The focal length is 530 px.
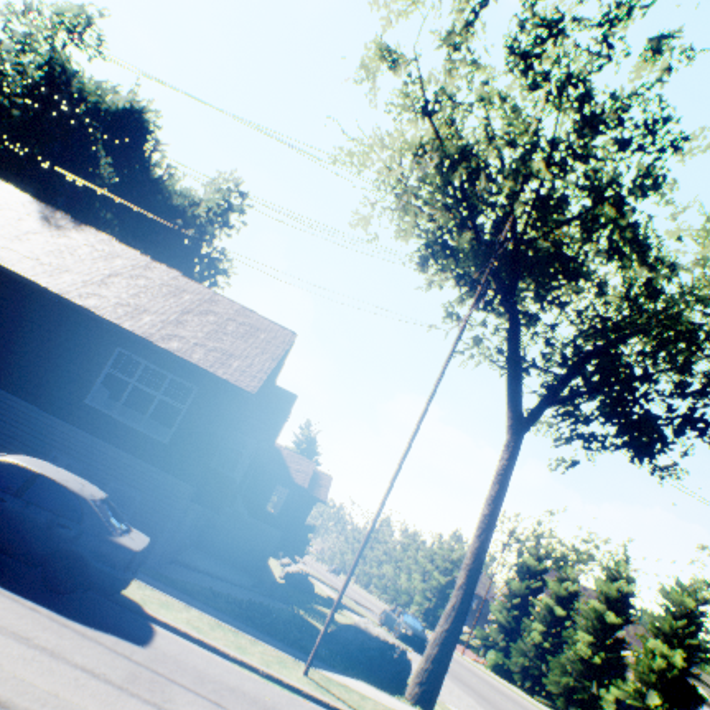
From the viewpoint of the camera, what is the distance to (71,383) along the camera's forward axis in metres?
15.9

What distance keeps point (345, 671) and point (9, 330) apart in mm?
14349

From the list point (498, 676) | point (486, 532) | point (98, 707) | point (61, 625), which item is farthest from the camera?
point (498, 676)

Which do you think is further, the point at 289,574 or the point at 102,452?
the point at 289,574

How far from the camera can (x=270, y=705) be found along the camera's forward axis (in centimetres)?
758

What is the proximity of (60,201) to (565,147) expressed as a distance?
42450 mm

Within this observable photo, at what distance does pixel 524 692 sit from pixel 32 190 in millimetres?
51661

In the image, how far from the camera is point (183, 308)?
784 inches

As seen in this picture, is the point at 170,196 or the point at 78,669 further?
the point at 170,196

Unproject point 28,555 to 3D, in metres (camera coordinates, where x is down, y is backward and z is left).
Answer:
(3.24, -7.69, 5.27)

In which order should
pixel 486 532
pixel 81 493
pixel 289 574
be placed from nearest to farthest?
1. pixel 81 493
2. pixel 486 532
3. pixel 289 574

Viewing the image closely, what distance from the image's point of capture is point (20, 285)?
16.4 m

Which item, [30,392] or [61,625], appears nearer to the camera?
[61,625]

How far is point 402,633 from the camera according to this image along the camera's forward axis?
27615 mm

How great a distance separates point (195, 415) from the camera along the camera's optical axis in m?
16.4

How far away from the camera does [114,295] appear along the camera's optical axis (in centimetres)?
1810

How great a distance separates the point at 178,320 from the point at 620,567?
112 feet

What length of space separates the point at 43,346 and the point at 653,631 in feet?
115

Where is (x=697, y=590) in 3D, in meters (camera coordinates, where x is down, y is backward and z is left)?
(13.34, -29.79, -18.98)

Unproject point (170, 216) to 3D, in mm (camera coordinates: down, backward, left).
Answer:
(-10352, -41079, 14371)

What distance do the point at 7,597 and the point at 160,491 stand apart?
908 cm

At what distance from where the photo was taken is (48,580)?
302 inches

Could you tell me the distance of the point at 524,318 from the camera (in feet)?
79.2
